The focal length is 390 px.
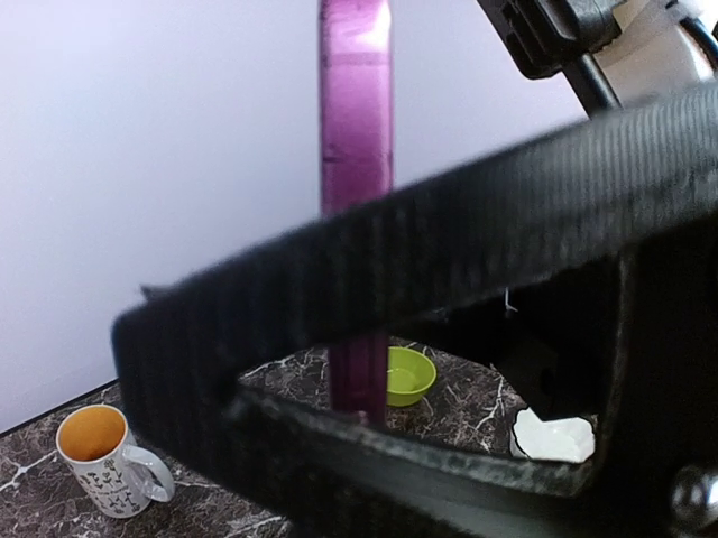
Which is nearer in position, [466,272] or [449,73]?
[466,272]

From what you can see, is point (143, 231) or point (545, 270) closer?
point (545, 270)

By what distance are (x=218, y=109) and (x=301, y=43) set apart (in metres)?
0.237

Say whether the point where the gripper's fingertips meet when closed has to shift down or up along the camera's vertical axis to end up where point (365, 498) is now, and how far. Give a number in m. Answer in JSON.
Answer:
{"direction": "up", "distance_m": 0.032}

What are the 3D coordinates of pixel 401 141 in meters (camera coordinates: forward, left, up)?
(0.785, -0.110, 0.275)

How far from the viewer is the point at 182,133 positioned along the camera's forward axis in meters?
0.559

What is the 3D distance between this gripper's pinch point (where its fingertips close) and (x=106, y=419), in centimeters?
40.3

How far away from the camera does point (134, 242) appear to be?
54.8cm

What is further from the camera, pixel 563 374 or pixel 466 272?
pixel 563 374

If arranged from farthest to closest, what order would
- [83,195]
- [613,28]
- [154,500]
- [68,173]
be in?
[83,195]
[68,173]
[154,500]
[613,28]

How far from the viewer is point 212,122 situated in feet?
1.957

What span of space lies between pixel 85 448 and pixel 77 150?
0.392 m

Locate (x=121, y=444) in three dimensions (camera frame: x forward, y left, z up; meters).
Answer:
(0.316, 0.231, -0.176)

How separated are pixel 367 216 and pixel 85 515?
1.740 feet

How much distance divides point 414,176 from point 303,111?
0.886ft

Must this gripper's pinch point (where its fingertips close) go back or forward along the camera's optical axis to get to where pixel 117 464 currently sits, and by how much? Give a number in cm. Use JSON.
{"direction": "forward", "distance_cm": 21.6}

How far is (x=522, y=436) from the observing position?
458 mm

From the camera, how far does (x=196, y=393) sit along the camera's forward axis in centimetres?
3.5

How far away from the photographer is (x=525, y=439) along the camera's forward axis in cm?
45.3

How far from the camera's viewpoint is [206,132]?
594 millimetres

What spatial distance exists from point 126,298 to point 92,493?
33.6cm

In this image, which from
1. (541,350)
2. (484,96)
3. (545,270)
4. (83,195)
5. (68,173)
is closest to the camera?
(545,270)

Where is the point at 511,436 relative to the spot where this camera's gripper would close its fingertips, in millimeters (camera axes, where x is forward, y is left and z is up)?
(416, -240, -195)

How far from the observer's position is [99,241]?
49.9 centimetres

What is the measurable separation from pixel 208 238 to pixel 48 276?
11.62 inches

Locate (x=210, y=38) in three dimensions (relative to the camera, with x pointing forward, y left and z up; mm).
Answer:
(528, 229, 383)

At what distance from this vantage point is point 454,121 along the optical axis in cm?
69.3
